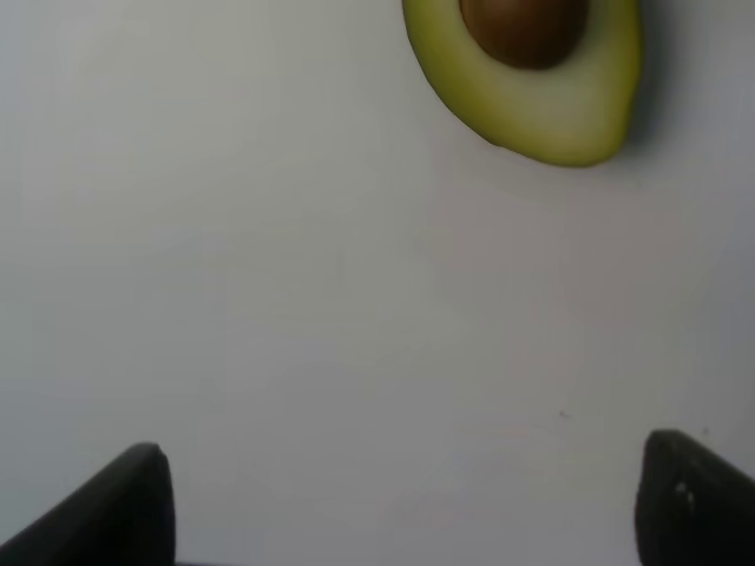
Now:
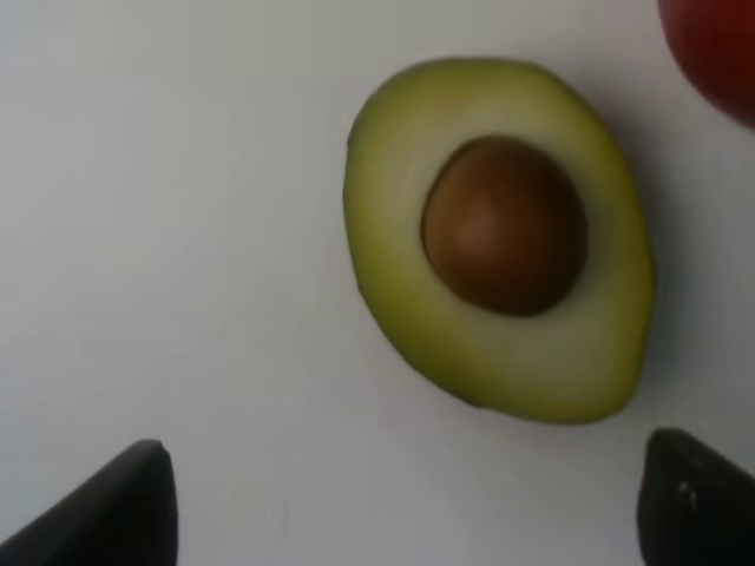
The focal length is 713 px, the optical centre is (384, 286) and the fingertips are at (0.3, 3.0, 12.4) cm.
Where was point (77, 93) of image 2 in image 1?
out of view
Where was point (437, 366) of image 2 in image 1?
[465, 110]
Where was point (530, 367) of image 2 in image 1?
[538, 115]
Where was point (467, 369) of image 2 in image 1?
[489, 114]
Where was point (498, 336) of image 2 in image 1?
[514, 87]
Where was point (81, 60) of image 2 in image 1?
out of view
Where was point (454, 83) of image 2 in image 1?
out of view
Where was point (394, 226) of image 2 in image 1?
out of view
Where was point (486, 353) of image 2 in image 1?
[504, 101]
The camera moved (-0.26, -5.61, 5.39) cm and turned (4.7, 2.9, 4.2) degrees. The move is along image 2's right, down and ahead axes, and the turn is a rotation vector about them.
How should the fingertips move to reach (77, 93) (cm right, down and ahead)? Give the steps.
Same point in image 1: out of view, so can't triangulate
Depth ≈ 20.5 cm
Right of the camera = (x - centre x) * depth / focal length = (77 - 384) * 20.5 / 713 = -8.8 cm
Down from the camera = (y - centre y) * depth / focal length = (93 - 286) * 20.5 / 713 = -5.5 cm
From the fingertips = (right, down, depth) - fingertips = (-8.8, -5.5, 20.5) - (0.3, 3.0, 12.4) = (-9.1, -8.5, 8.1) cm
Between the fingers? no
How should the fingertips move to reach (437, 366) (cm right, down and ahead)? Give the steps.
Same point in image 1: (465, 110)
Lens distortion: small
Without the rotation = (465, 110) rotated by (-4.7, -2.9, -4.2) degrees = (417, 167)
Shift in y = 167 - 366 = -199 px
Pixels from centre = 167 - 286 = -119 px
Depth = (focal length * move down - pixels from centre * move ahead) / shift = (713 * (-5.61) - (-119) * 5.39) / (-199) = (-3999.93 - (-641.41)) / (-199) = -3358.52 / (-199) = 16.9 cm
Right of the camera = (x - centre x) * depth / focal length = (437 - 384) * 16.9 / 713 = 1.3 cm
Down from the camera = (y - centre y) * depth / focal length = (366 - 286) * 16.9 / 713 = 1.9 cm
From the fingertips = (right, down, depth) - fingertips = (1.3, 1.9, 16.9) - (0.3, 3.0, 12.4) = (1.0, -1.1, 4.5) cm
Between the fingers? no
